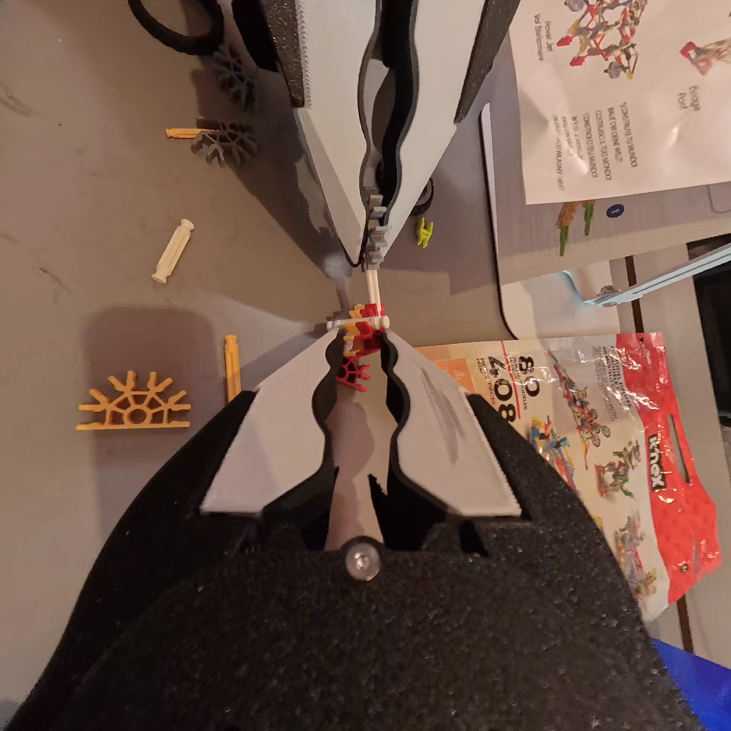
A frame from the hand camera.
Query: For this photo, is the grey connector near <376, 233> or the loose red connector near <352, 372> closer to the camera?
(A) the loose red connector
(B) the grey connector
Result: B
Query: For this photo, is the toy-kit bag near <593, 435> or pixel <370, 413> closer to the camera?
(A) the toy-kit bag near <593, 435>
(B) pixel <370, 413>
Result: B
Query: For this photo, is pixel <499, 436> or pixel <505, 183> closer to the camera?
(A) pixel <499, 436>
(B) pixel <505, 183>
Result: A
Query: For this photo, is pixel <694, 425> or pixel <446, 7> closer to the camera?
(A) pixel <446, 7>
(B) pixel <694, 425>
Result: A
